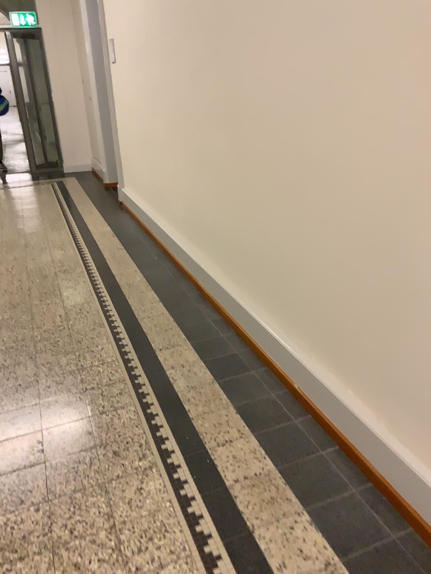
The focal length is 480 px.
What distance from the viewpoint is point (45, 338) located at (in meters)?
2.76

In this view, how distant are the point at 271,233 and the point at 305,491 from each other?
43.2 inches

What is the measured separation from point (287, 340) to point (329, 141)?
3.14ft

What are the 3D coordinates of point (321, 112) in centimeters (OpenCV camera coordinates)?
(37, -59, 167)

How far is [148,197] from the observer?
4.62 meters

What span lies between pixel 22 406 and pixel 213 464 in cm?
96

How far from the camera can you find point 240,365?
2426 millimetres

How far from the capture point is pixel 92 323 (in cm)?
292

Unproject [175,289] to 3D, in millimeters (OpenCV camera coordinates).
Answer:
(-274, 59, 3299)

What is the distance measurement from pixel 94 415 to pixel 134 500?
53cm

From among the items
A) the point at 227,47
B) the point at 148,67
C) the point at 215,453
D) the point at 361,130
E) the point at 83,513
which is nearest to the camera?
the point at 361,130

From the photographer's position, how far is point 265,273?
7.72 ft

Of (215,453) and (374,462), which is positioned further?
(215,453)

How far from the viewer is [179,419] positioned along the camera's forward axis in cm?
205

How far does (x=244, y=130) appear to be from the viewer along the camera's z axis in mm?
2277

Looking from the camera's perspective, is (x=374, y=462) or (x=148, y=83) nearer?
(x=374, y=462)

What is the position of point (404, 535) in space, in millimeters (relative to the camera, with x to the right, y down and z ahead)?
(589, 794, 1478)

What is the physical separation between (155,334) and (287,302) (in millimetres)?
904

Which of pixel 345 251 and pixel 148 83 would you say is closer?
pixel 345 251

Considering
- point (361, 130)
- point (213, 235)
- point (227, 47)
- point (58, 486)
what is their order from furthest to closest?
point (213, 235) → point (227, 47) → point (58, 486) → point (361, 130)

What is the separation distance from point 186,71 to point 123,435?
215cm

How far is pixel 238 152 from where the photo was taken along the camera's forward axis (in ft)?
7.85

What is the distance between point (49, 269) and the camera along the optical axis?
3805 mm
